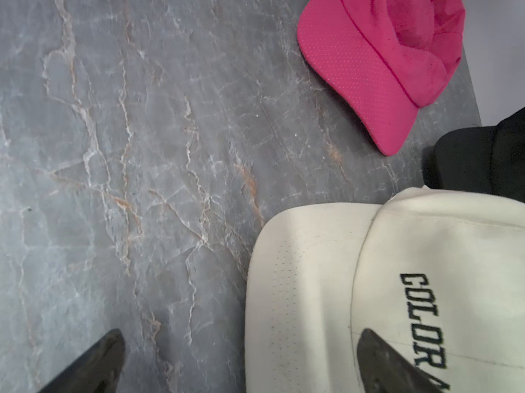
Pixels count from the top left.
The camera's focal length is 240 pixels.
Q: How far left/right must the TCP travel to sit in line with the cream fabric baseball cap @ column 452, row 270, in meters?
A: Right 0.12 meters.
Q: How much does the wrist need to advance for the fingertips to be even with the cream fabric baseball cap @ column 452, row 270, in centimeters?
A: 4 centimeters.
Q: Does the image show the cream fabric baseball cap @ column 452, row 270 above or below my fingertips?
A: Above.
